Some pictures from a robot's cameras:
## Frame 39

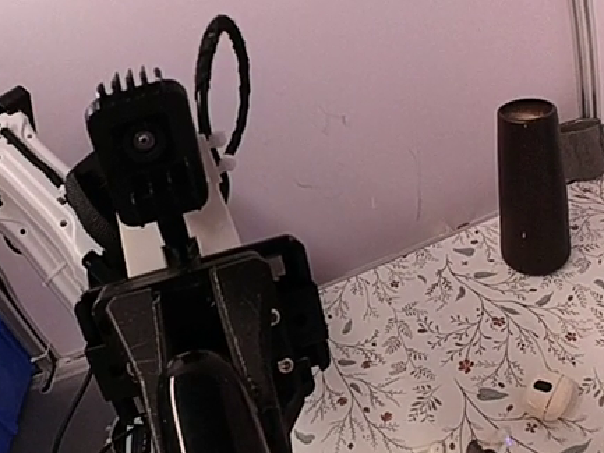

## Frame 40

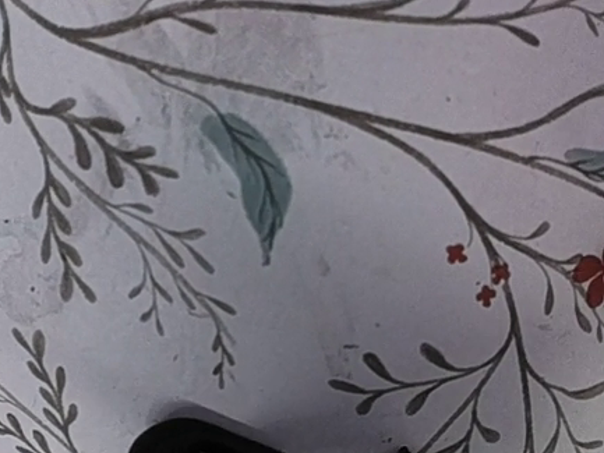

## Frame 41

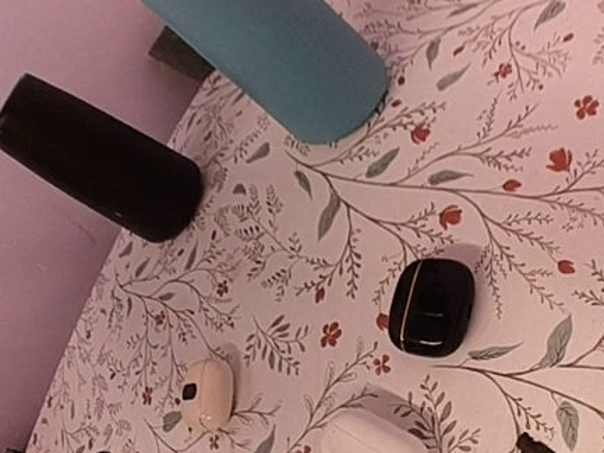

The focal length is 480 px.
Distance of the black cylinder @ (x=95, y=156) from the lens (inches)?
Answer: 16.0 in
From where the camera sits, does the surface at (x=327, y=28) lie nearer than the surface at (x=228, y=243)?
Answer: yep
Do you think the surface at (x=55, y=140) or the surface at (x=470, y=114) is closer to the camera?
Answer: the surface at (x=470, y=114)
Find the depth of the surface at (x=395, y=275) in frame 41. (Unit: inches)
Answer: 11.2 in
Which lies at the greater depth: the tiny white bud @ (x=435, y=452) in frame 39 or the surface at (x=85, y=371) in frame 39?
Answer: the surface at (x=85, y=371) in frame 39
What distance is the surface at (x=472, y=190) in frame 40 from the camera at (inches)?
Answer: 3.1 in
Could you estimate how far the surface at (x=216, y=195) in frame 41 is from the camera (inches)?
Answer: 18.3 in
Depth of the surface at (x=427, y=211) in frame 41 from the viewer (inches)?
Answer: 11.4 in
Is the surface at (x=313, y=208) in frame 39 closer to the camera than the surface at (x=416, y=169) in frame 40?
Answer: nope
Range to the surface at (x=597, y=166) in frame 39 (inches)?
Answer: 27.0 in
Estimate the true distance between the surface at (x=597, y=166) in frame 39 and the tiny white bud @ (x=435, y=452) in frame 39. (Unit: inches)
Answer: 22.1 in
